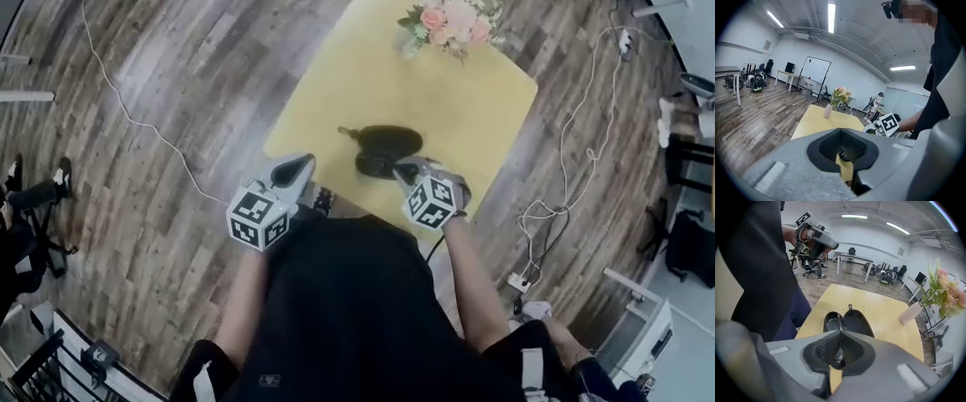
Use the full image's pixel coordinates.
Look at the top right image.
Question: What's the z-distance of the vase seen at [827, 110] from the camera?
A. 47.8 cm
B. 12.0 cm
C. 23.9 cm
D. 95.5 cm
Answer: A. 47.8 cm

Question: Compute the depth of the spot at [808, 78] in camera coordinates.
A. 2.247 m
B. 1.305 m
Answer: A. 2.247 m

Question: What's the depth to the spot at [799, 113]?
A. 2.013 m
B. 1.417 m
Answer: B. 1.417 m

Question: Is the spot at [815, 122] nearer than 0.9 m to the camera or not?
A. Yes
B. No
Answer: A. Yes

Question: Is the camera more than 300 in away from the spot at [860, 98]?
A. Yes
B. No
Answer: B. No

